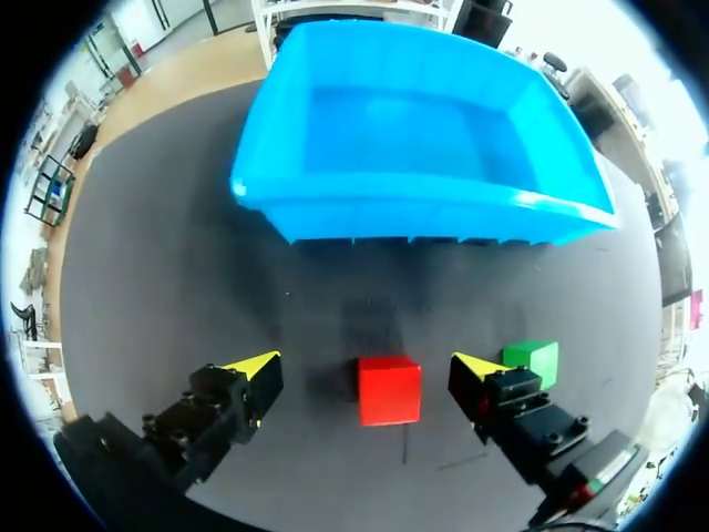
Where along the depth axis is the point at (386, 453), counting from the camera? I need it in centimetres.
11.3
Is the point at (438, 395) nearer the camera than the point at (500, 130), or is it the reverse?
point at (438, 395)
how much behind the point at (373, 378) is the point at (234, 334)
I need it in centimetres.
2.4
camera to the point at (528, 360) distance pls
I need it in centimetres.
10.6
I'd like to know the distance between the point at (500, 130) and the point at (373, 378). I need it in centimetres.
23.4
